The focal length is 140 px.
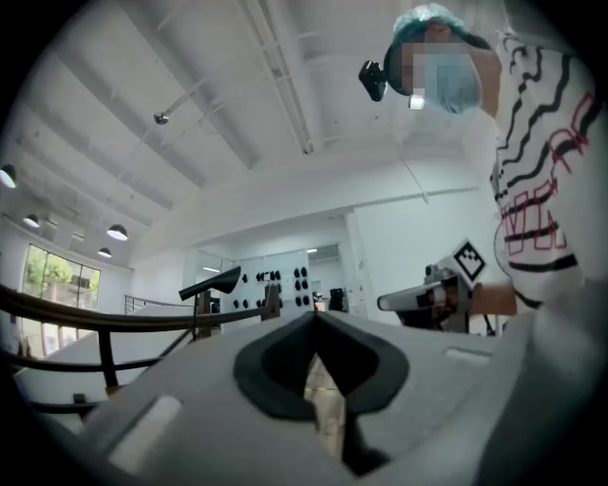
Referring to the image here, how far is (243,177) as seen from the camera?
2836 millimetres

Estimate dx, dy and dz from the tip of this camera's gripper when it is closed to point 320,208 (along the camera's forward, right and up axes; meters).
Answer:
(1.959, 0.114, 0.513)

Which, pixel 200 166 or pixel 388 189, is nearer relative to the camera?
pixel 388 189

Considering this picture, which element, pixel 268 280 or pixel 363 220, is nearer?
pixel 363 220

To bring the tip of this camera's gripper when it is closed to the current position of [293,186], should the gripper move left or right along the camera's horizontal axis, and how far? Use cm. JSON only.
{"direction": "left", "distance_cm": 33.7}

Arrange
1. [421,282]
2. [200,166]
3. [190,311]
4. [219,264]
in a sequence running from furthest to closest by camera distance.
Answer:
[219,264] > [200,166] > [190,311] > [421,282]

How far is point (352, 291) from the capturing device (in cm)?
275.6

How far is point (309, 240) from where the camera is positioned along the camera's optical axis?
4212 millimetres

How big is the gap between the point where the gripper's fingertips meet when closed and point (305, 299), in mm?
3945

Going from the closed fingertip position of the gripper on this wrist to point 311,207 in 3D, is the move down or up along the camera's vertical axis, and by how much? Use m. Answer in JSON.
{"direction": "up", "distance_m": 0.536}

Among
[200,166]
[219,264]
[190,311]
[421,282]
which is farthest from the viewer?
[219,264]

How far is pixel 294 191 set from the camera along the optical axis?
231.1cm

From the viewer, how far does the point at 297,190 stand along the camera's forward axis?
2.298 m

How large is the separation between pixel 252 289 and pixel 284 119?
14.329 ft

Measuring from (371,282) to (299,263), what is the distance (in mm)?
2666

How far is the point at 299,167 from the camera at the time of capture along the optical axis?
2504 mm

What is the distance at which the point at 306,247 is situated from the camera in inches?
163.61

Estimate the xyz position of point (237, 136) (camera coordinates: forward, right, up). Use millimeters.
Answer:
(2161, -1411, 1942)

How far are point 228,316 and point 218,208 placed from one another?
2.479 metres

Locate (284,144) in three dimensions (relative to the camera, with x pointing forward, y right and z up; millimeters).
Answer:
(2495, -547, 1870)

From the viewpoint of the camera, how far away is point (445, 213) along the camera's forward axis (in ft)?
5.499

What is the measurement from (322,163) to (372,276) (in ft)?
6.738

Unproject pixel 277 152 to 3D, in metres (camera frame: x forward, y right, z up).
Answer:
(2.649, -0.710, 1.804)

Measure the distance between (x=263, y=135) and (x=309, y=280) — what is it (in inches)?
141.08

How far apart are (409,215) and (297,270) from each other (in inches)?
122.35

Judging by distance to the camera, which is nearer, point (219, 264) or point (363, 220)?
point (363, 220)

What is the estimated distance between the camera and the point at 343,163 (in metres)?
2.298
